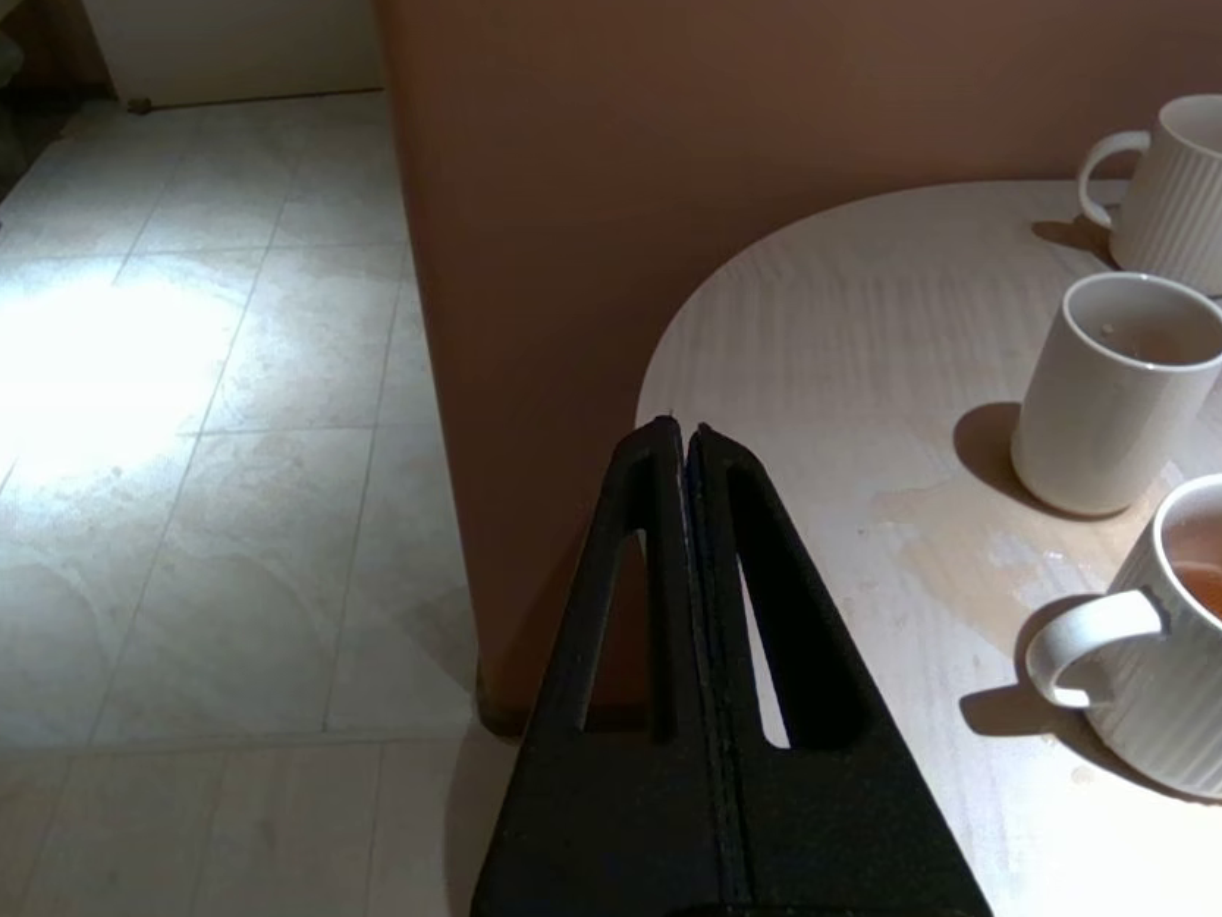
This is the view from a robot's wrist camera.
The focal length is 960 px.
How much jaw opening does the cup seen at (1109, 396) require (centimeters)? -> around 6.7 centimeters
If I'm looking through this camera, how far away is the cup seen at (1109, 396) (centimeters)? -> around 41.0 centimeters
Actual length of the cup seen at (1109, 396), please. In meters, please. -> around 0.118 meters
